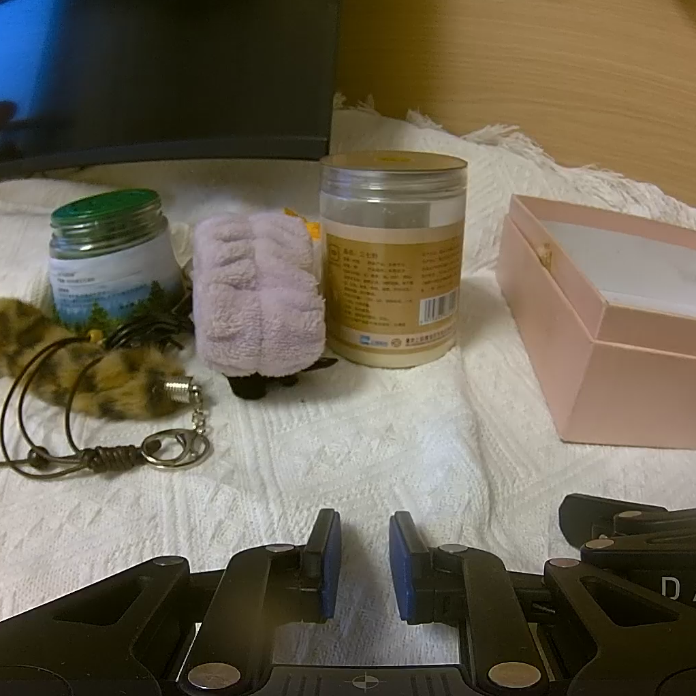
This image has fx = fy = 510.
1. In which direction, left or right, would the leopard-print fur keychain need to slide to be horizontally centred in this wrist-camera image?
A: left
B: right
B
2. Is the measured width of the fluffy lilac headband above 0.1 m?
A: Yes
B: No
B
3. For the leopard-print fur keychain to reach the dark monitor, which depth direction relative to the camera is needed: farther or closer?
A: closer
B: farther
B
